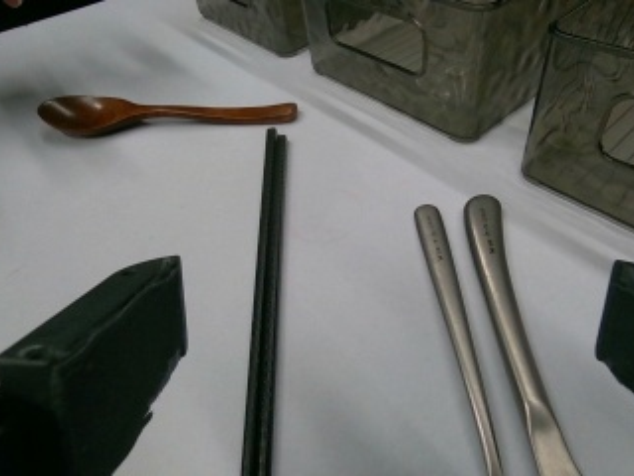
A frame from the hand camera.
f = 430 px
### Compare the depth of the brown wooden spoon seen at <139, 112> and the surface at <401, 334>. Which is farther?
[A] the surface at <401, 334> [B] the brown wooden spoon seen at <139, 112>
B

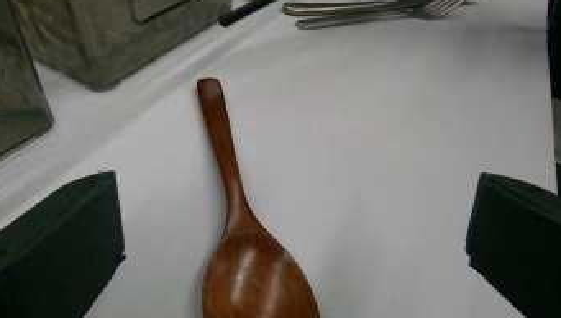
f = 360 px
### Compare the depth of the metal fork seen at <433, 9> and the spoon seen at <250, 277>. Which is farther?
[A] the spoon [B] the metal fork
B

